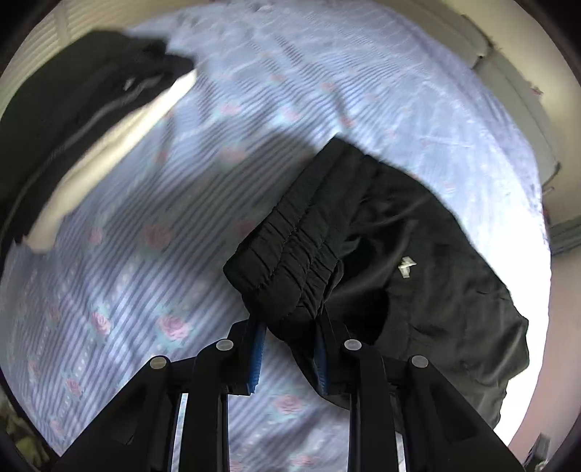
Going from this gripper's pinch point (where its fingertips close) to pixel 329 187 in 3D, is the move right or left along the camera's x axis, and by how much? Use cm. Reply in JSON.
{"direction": "right", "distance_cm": 2.9}

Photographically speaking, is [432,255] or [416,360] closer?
[416,360]

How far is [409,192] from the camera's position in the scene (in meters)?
0.183

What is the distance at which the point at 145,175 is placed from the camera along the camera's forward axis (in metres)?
0.148

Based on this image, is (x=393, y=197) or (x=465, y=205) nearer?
(x=393, y=197)

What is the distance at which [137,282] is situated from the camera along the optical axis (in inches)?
5.19

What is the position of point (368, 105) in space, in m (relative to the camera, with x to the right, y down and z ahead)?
(0.106, -0.183, 0.236)

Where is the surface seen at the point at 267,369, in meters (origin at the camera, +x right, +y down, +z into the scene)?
(-0.014, 0.088, 0.141)

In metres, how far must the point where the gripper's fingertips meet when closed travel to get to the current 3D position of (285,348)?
0.042

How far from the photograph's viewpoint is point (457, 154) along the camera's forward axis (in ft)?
0.901

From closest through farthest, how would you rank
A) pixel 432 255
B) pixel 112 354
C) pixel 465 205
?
pixel 112 354 → pixel 432 255 → pixel 465 205

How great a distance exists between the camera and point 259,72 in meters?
0.206

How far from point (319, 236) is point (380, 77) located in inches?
13.51

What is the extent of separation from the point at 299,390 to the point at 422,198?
0.663 feet

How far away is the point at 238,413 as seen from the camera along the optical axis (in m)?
0.129

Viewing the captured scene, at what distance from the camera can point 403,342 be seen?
5.66 inches

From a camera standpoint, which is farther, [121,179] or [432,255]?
[432,255]

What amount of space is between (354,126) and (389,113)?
0.085 metres

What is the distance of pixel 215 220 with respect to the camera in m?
0.156

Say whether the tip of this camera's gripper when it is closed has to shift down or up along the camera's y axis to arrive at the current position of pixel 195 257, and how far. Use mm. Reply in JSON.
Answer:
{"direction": "up", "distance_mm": 26}

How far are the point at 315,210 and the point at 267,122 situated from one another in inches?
4.51

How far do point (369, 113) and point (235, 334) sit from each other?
279 mm

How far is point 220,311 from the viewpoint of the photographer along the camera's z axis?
0.468 ft

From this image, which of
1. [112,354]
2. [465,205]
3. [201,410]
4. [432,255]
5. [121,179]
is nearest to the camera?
[201,410]

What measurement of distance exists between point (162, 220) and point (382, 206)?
17.2cm

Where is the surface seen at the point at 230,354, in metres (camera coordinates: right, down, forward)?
(-0.020, 0.038, 0.069)

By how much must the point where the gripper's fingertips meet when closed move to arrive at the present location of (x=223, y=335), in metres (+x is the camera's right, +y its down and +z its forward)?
(-0.044, 0.027, 0.009)
